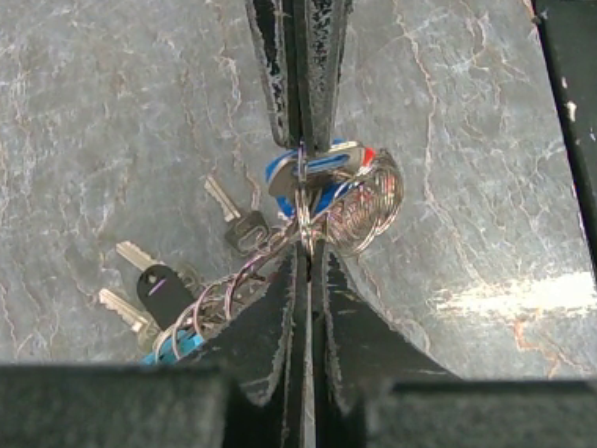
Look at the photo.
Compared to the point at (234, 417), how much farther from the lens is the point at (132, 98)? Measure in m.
Something like 0.329 meters.
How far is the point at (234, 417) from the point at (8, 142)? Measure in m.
0.379 meters or so.
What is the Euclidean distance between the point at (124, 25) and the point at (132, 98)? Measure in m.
Around 0.056 meters, point to point.
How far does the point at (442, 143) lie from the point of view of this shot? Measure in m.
Its depth is about 0.326 meters.
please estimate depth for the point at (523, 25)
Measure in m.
Approximately 0.342 meters.
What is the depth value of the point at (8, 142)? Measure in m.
Roughly 0.373 meters.
